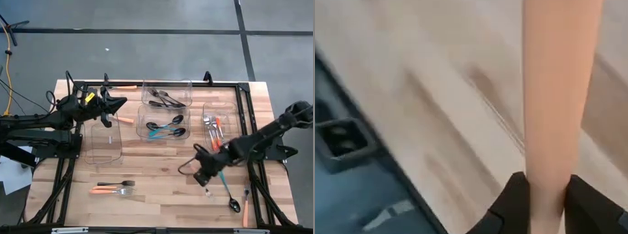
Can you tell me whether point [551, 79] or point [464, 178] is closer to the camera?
point [551, 79]
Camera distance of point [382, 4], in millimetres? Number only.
295
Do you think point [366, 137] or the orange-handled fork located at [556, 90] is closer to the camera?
orange-handled fork located at [556, 90]
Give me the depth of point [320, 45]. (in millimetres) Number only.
380
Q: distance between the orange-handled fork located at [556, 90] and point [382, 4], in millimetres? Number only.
264
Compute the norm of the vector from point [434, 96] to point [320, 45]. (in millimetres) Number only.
188
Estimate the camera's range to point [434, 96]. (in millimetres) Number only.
271
